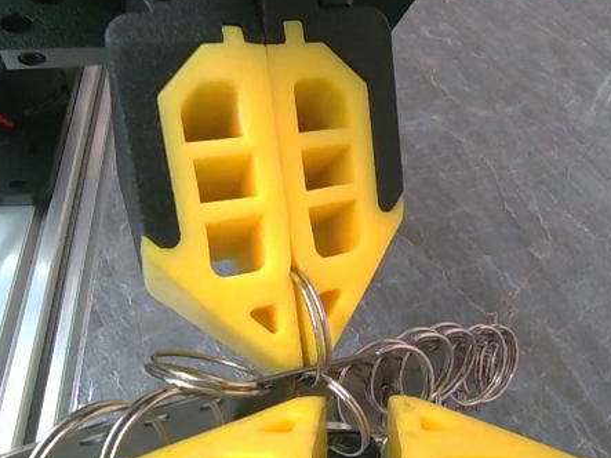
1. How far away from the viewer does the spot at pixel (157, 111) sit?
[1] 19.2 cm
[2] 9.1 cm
2
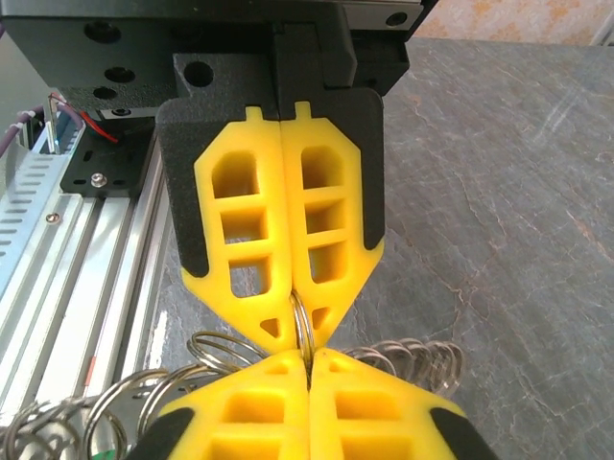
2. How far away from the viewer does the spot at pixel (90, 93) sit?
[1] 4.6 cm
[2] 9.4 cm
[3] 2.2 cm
2
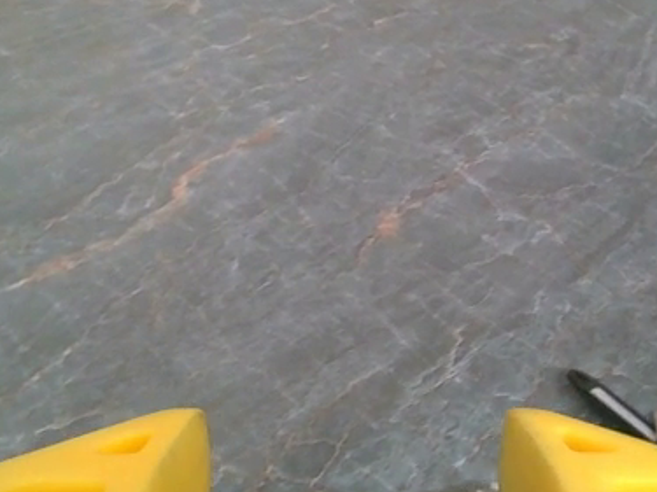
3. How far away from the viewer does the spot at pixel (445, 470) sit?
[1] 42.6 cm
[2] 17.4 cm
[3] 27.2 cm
3
